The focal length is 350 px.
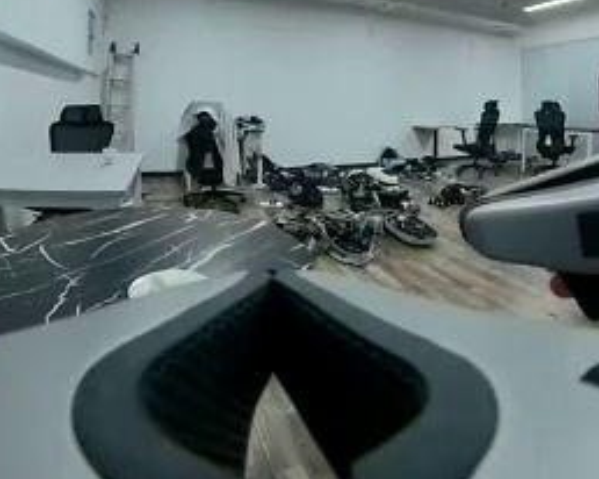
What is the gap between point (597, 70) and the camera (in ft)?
14.21

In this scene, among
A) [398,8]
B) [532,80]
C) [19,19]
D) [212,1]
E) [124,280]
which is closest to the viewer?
[124,280]

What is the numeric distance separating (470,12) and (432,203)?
3967 mm

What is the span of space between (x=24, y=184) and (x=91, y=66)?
3.27m

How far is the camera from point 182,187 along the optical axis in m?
4.21

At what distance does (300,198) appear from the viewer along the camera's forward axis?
381.3 centimetres

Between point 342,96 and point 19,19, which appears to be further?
point 342,96

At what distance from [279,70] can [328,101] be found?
88.5cm

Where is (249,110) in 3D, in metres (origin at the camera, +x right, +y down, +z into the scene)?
(-0.702, -1.779, 4.653)

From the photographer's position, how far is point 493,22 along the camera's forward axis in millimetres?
5149

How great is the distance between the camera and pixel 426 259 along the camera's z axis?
2.51 m

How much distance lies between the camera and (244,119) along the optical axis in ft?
13.37

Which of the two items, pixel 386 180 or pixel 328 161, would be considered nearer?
pixel 386 180

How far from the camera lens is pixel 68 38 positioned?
2.46m

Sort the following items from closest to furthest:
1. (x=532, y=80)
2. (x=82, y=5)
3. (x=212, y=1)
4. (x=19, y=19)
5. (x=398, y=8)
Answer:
(x=19, y=19) → (x=82, y=5) → (x=212, y=1) → (x=398, y=8) → (x=532, y=80)

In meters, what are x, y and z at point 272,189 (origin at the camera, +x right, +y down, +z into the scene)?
(-0.322, -0.593, 4.272)

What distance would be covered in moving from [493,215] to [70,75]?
4.13 metres

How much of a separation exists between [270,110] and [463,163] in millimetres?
3256

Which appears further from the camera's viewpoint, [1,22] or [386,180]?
[386,180]

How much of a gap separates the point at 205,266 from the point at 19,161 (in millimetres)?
1468

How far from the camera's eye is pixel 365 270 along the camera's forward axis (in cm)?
235.3

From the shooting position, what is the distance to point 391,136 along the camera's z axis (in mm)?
5433

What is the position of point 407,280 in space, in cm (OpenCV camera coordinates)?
(65.9, 26.8, 223.3)
